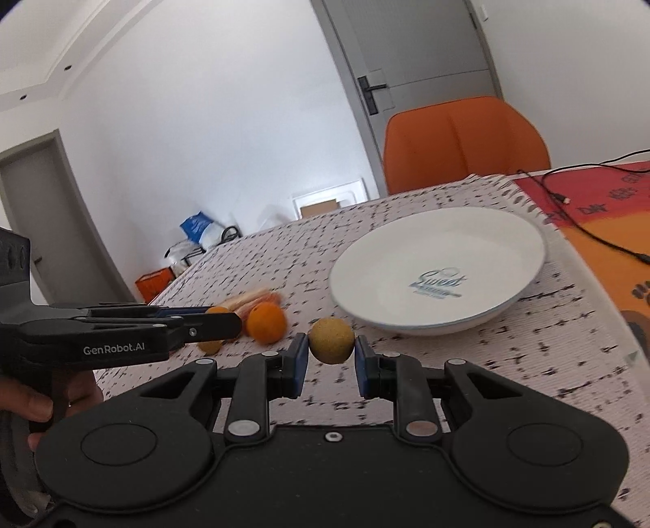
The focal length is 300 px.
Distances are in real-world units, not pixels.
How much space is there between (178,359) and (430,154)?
0.742m

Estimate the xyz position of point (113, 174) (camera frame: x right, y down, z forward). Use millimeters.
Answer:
(-1924, -814, 2035)

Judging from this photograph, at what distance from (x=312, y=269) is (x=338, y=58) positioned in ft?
5.151

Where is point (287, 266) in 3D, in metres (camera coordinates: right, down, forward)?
(-0.068, -0.002, 0.437)

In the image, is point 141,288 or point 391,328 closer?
point 391,328

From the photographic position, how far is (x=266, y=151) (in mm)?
1796

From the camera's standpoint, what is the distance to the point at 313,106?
1.608 meters

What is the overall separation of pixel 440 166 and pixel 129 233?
104.80 inches

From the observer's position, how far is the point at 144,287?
2.365 m

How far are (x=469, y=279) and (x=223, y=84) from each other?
1978mm

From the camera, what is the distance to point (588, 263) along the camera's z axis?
0.225 m

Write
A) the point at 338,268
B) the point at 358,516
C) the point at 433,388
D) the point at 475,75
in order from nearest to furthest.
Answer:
1. the point at 358,516
2. the point at 433,388
3. the point at 338,268
4. the point at 475,75

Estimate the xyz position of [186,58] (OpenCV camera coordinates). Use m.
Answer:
(-1.004, -1.428, 1.517)

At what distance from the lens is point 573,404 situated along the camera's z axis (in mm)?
125

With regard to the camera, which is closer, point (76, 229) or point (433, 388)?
point (433, 388)

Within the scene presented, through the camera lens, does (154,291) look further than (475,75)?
Yes

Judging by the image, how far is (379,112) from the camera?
1553 mm

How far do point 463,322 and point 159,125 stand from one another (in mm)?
2371

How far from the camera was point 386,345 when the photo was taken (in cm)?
23.9

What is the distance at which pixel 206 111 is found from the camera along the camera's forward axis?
5.613 feet

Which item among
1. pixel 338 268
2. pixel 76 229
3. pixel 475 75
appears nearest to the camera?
pixel 338 268

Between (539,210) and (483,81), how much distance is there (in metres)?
1.543

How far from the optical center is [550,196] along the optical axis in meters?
0.363
